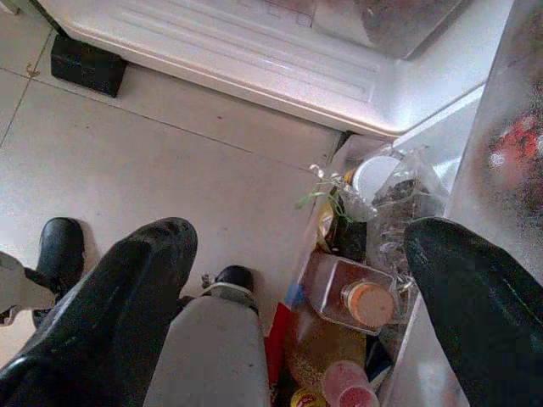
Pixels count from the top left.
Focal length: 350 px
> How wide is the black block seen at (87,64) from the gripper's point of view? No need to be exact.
About 7 centimeters.
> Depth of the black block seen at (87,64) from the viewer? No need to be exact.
About 59 centimeters.
